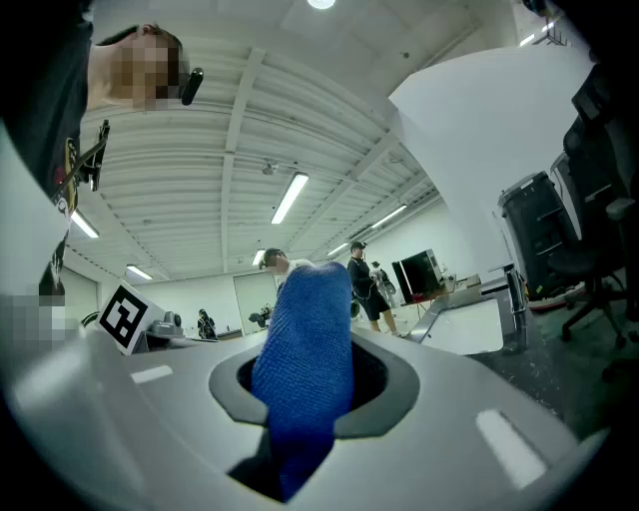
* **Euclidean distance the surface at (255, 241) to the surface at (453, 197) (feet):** 13.6
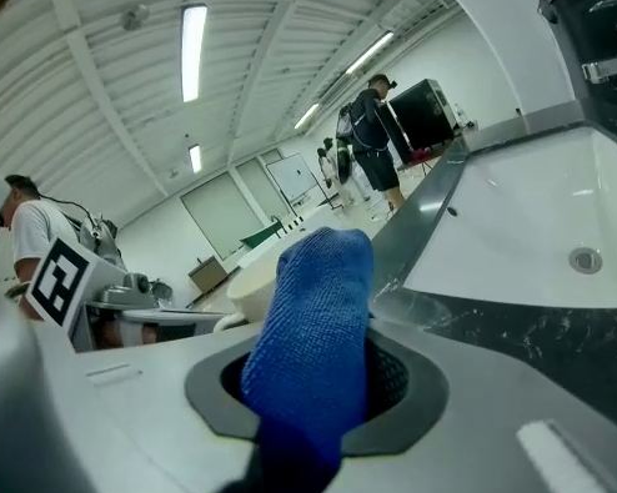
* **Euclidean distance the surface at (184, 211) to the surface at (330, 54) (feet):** 17.0
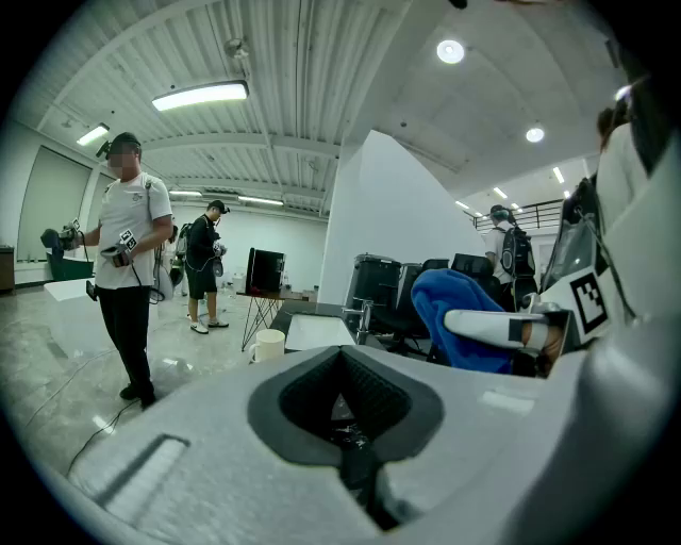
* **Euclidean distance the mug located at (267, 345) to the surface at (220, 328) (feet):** 7.8
